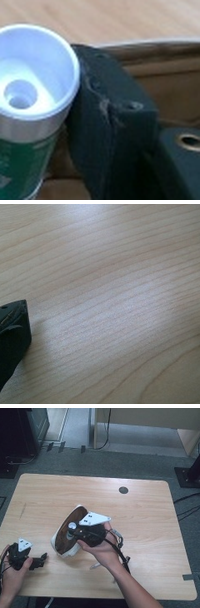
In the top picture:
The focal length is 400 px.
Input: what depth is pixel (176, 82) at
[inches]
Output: Approximately 8.3 in
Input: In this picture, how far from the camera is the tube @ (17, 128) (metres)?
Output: Approximately 0.091 m
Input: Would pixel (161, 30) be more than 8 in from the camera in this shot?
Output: Yes
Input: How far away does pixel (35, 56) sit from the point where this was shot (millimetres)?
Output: Approximately 106 mm
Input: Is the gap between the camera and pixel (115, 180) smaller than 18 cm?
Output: Yes
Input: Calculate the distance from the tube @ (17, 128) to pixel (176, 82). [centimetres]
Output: Approximately 13.2 cm
